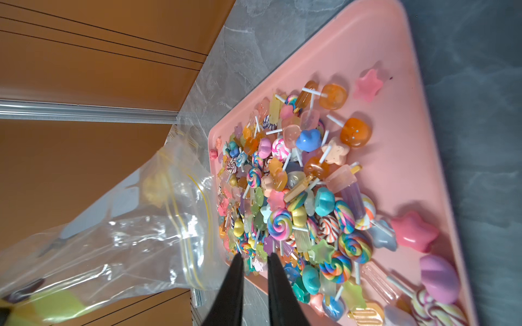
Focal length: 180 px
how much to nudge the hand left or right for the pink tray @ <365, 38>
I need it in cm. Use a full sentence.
The lateral shift required before the jaws line up with the pink tray @ <365, 38> is 8.6 cm to the right.

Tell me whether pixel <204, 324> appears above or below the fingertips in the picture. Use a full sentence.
Pixel <204, 324> appears below the fingertips in the picture.

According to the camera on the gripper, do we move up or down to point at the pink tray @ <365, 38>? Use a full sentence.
For pointing at the pink tray @ <365, 38>, the required shift in the wrist image is up.

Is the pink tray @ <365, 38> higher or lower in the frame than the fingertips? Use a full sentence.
The pink tray @ <365, 38> is higher in the frame.

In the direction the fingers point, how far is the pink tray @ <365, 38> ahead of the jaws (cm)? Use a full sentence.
To be level with the pink tray @ <365, 38>, the gripper must still advance 10.9 cm.

